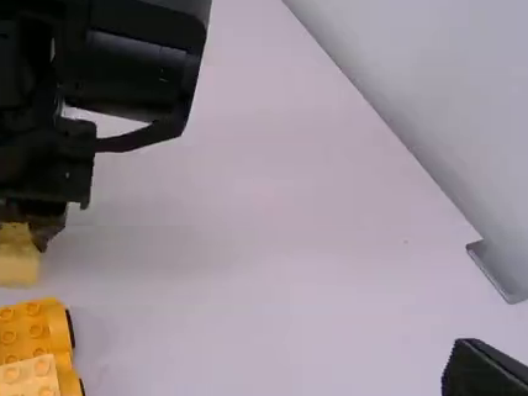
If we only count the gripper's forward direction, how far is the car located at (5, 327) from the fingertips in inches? roughly 6.5 in
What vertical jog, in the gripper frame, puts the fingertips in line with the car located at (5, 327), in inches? down: 5.4 in
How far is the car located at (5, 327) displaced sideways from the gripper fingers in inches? left: 5.2 in
